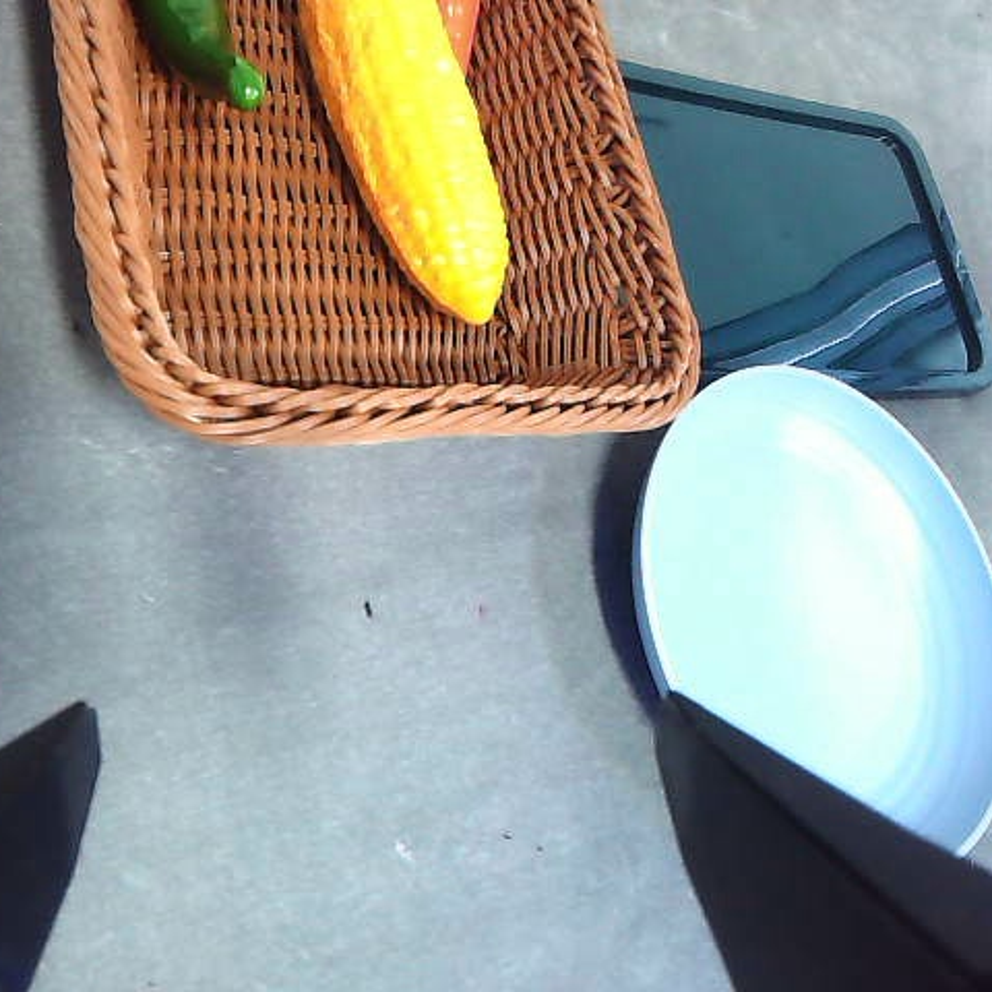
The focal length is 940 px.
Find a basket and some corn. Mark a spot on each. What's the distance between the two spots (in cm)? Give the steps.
Basket: pixel (327, 311), depth ~ 32.1 cm
Corn: pixel (408, 135), depth ~ 30.6 cm
Offset in the image plane ~ 6.0 cm
Depth offset = 32.1 - 30.6 = 1.5 cm
Straight-line distance = sqrt(offset in the image plane**2 + depth offset**2) = sqrt(6.0**2 + 1.5**2) = 6.2 cm
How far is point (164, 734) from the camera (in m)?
0.27
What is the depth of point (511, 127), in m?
0.36
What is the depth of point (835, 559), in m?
0.41
